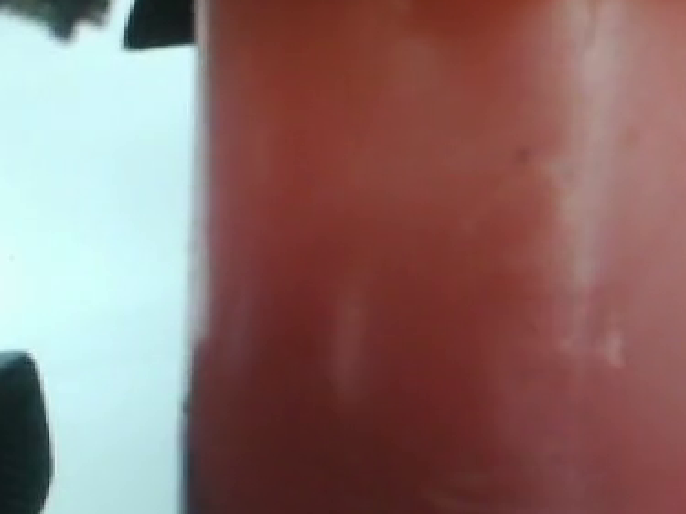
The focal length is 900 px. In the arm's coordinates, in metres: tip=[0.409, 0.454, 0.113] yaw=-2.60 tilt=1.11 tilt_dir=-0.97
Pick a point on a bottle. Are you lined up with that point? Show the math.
Bottle: pixel (533, 300)
Going straight down, the gripper lands at: (412, 462)
Offset right in the image: about 0.013 m
Offset up in the image: about -0.014 m (measured parallel to the ground, though from here the point appears above the landing spot)
Image right, in the arm's axes = (cos(yaw), sin(yaw)) = (cos(-2.60), sin(-2.60)) = (-0.857, -0.516)
Image up, in the arm's axes = (-sin(yaw), cos(yaw)) = (0.516, -0.857)
Move = offset right * image right + offset up * image up = 0.013 * (-0.857, -0.516) + (-0.014) * (0.516, -0.857) = (-0.018, 0.005) m
Target = tip + move = (0.409, 0.454) + (-0.018, 0.005) = (0.391, 0.459) m
Length of the move = sqrt((-0.018)^2 + 0.005^2) = 0.019 m
Lined up (within 0.02 m)? 0.019 < 0.02, so yes
